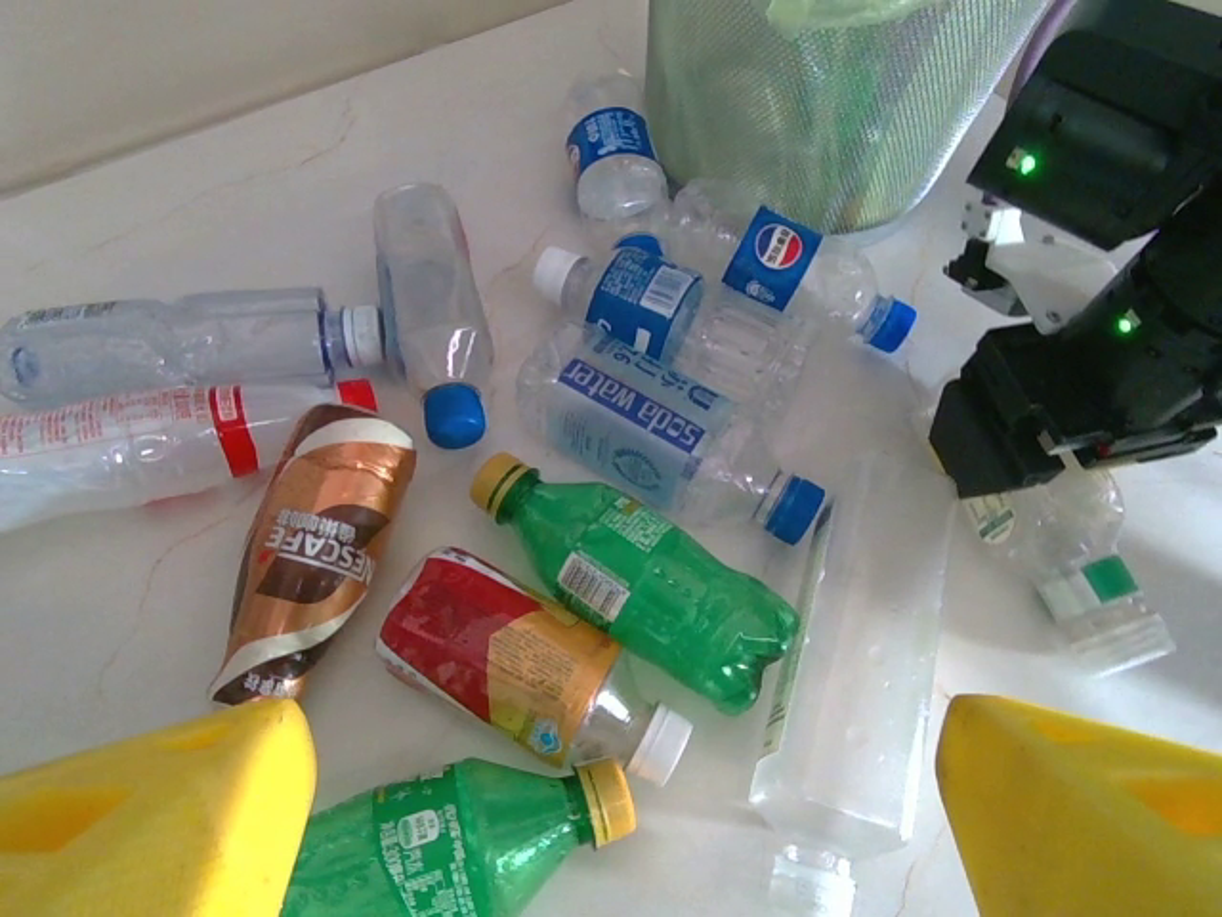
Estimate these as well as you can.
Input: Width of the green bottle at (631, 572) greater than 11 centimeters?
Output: no
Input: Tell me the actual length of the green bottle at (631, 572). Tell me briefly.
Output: I'd put the green bottle at (631, 572) at 15.6 centimeters.
